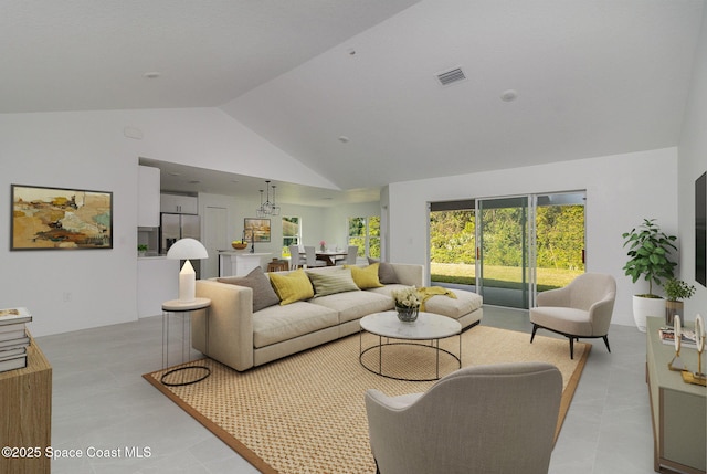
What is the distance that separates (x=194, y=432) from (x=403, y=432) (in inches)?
61.9

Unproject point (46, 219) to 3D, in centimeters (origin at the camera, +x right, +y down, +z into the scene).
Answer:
(-384, -22, 421)

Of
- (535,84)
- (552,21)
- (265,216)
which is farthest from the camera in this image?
(265,216)

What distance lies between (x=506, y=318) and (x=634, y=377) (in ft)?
7.26

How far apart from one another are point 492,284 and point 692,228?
10.1 ft

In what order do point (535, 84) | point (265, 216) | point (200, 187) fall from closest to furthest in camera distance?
point (535, 84), point (200, 187), point (265, 216)

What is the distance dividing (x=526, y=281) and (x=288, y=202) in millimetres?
7472

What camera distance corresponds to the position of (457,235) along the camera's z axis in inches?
264

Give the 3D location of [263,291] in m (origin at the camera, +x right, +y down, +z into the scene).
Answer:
(-0.98, 0.59, 3.65)

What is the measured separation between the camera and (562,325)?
3518 mm

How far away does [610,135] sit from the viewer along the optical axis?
4.48 m

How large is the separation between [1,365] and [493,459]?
1.72 meters

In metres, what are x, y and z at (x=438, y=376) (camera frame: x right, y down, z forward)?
(0.74, 1.23, 2.96)

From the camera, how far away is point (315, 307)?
3723 millimetres

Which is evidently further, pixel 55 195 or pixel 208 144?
pixel 208 144

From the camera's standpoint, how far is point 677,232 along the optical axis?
4.41m

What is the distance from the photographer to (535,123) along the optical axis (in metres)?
4.54

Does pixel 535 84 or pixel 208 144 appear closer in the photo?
pixel 535 84

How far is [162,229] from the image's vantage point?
7.17 metres

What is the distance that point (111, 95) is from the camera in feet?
13.1

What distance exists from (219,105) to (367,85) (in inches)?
107

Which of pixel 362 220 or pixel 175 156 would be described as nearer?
pixel 175 156

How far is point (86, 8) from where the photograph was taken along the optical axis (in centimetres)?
221
